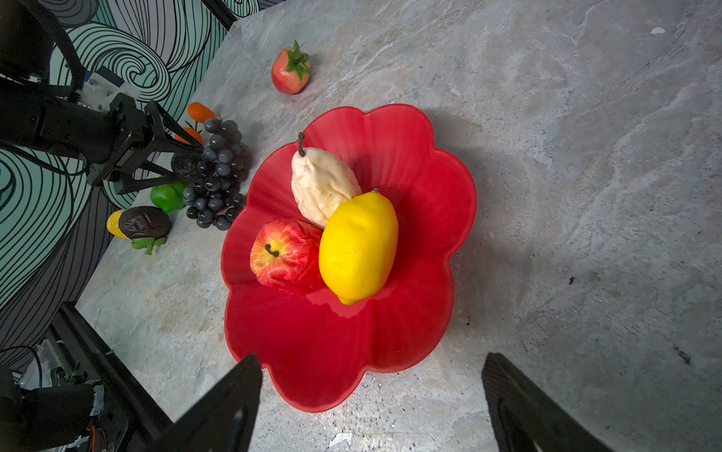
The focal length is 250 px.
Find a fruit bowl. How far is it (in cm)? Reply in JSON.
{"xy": [317, 341], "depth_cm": 22.5}
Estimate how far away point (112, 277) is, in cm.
46.3
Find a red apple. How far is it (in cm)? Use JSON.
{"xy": [284, 251], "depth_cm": 22.0}
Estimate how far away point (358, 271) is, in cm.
19.3
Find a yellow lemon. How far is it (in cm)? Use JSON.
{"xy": [357, 250], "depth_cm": 19.6}
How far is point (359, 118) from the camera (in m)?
0.270
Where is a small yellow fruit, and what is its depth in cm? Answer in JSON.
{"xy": [111, 225], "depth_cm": 42.7}
